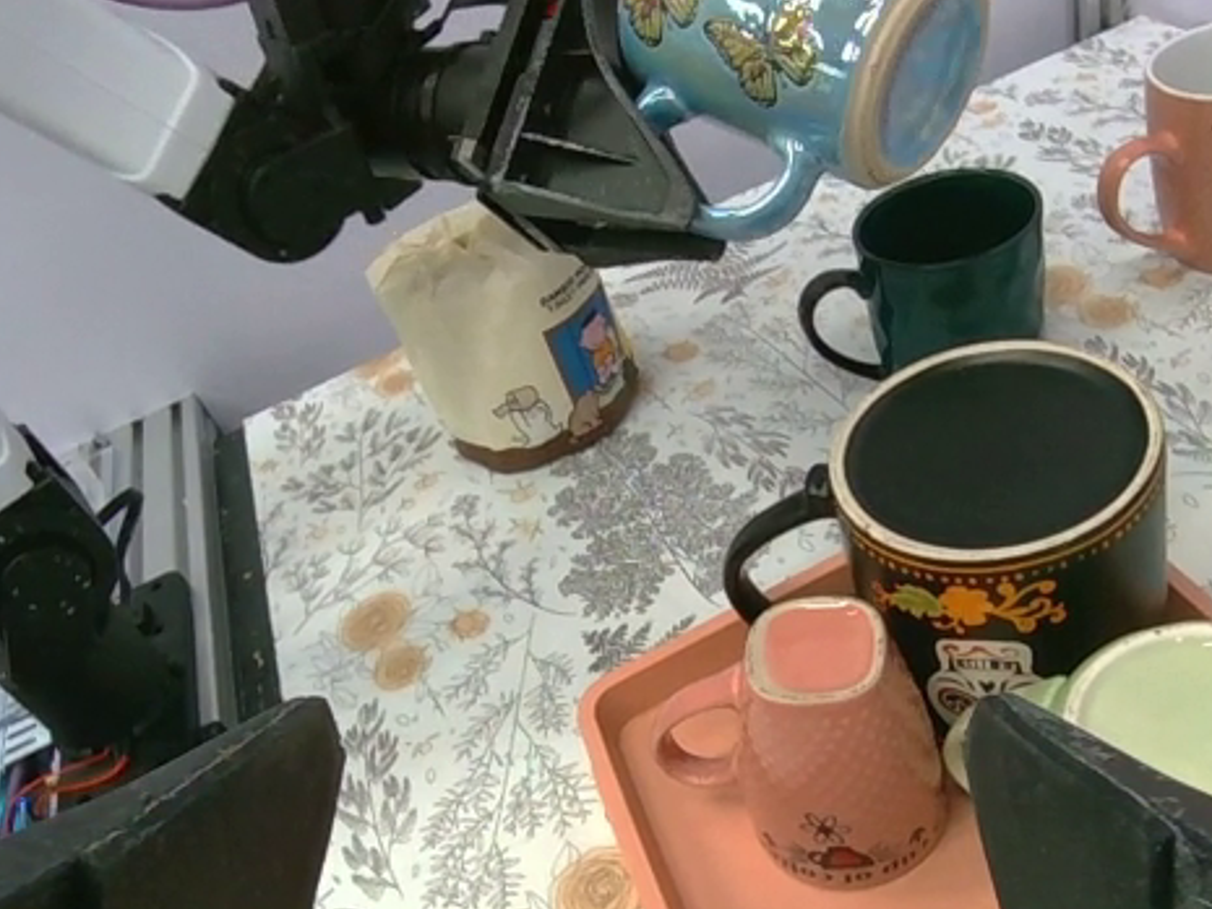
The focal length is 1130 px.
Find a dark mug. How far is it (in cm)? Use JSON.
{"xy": [950, 235], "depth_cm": 56.4}
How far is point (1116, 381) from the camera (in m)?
0.356
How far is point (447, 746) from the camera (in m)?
0.503
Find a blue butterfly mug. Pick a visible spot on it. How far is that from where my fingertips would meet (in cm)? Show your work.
Where the fingertips would meet: at (650, 719), depth ≈ 14.9 cm
Blue butterfly mug: at (796, 40), depth ≈ 38.3 cm
Forward = object depth − fingertip depth = 38.3 − 14.9 = 23.4 cm
Right of the fingertips ≈ 4.8 cm
Down from the fingertips ≈ -20.3 cm
Distance = √(forward² + right² + down²) = √(23.4² + 4.8² + (-20.3)²) = 31.3 cm
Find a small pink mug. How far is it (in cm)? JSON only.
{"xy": [835, 769], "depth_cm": 34.3}
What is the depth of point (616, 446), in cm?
62.4
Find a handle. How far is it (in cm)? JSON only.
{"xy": [804, 503], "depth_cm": 38.9}
